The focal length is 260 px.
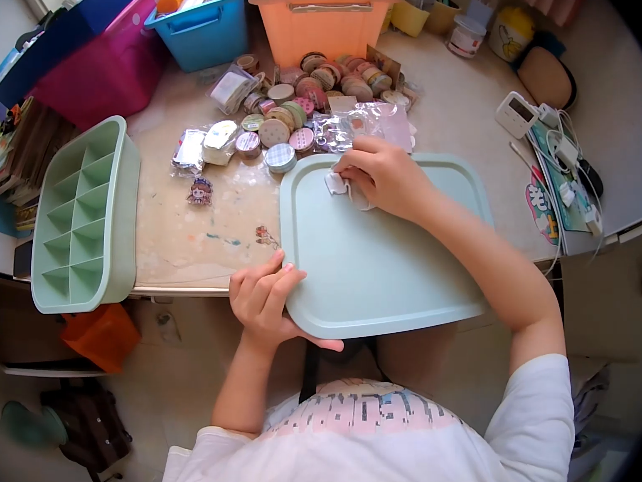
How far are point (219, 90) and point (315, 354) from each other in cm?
53.6

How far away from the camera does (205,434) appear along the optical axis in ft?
0.852

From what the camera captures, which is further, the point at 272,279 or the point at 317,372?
the point at 317,372

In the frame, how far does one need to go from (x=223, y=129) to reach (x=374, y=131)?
0.695 ft

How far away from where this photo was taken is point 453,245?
0.896 ft

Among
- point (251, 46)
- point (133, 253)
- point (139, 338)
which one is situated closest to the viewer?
point (133, 253)

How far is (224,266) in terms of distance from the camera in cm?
30.3

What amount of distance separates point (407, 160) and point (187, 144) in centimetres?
31.2

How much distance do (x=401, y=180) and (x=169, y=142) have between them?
1.178 feet

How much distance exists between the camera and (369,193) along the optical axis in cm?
30.6

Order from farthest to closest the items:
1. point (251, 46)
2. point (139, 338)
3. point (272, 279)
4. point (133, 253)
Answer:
point (139, 338), point (251, 46), point (133, 253), point (272, 279)

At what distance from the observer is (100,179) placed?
289 millimetres

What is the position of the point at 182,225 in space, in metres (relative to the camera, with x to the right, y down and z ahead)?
(-0.190, -0.021, 0.315)

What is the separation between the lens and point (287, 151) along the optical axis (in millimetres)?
322

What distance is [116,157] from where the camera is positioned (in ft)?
0.823

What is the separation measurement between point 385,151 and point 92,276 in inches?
17.50

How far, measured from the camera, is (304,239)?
0.316m

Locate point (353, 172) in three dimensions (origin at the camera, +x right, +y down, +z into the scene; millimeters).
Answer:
(43, -87, 319)

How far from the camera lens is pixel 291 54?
1.093 feet

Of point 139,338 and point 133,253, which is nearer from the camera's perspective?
point 133,253

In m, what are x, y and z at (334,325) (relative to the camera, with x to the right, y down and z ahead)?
(0.017, 0.098, 0.287)

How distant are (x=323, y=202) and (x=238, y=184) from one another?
119 mm

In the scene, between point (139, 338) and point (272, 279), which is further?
point (139, 338)
